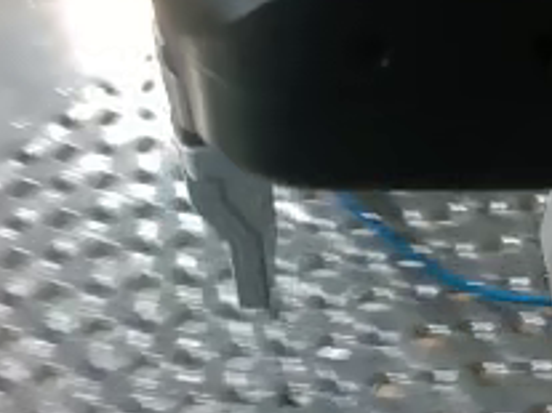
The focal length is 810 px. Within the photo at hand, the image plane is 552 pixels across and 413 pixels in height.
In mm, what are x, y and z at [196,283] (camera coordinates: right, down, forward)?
(-25, 24, 257)

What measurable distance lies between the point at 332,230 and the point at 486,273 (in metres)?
0.05

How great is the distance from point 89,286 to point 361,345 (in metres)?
0.09

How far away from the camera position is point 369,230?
0.850ft

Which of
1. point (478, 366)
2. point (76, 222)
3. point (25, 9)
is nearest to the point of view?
point (478, 366)

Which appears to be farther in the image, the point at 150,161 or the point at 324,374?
the point at 150,161

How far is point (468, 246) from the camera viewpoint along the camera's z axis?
9.86 inches

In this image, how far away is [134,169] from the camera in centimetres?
28.7

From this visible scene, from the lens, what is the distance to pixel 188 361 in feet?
0.79

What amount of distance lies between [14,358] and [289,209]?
96 millimetres

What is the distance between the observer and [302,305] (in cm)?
24.7

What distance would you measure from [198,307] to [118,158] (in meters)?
0.07

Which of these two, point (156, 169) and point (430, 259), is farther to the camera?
point (156, 169)

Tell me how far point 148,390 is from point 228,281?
41 mm

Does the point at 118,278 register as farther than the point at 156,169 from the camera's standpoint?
No

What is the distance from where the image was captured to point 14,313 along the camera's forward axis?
26.0 cm

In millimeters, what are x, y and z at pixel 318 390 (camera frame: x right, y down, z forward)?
(12, 53, 230)

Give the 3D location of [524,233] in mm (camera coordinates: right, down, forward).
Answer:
(78, 8, 250)

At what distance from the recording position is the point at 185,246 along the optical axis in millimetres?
266

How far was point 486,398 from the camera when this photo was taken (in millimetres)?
221

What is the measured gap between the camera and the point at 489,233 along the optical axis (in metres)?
0.25

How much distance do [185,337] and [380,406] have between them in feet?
0.21

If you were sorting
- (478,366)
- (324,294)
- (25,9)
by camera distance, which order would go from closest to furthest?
1. (478,366)
2. (324,294)
3. (25,9)
